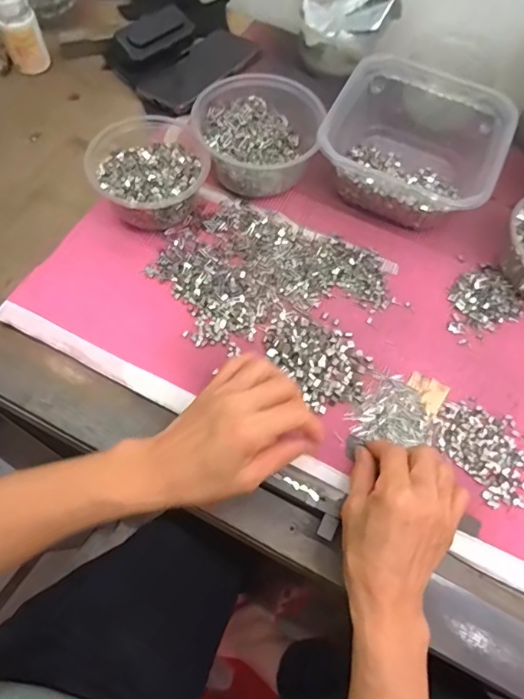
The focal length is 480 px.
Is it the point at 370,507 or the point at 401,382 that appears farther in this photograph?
the point at 401,382

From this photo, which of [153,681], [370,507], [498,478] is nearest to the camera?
[370,507]

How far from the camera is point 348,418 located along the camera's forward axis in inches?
16.49

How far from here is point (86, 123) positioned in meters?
0.580

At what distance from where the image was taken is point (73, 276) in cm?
45.7

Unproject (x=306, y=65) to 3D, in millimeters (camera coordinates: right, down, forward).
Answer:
(56, -357, 601)

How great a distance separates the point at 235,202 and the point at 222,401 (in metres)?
0.263

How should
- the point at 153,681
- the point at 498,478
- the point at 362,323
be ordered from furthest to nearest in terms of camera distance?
the point at 153,681 → the point at 362,323 → the point at 498,478

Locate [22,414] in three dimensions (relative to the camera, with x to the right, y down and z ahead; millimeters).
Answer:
(-215, 58, 428)

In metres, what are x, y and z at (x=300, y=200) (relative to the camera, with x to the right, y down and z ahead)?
(0.042, -0.162, 0.519)

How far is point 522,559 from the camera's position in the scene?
0.378 metres

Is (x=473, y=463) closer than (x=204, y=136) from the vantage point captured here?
Yes

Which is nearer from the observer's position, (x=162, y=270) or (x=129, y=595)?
(x=162, y=270)

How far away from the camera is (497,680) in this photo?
34.7cm

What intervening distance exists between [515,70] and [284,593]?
2.950ft

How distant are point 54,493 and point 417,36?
629mm

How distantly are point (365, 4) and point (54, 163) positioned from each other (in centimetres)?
40.8

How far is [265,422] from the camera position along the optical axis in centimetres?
32.8

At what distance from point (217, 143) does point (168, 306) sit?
0.582 ft

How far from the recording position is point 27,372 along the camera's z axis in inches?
17.01

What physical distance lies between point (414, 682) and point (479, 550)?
4.64 inches

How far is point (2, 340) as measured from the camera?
0.443 meters

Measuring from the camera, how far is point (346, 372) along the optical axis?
0.433 m
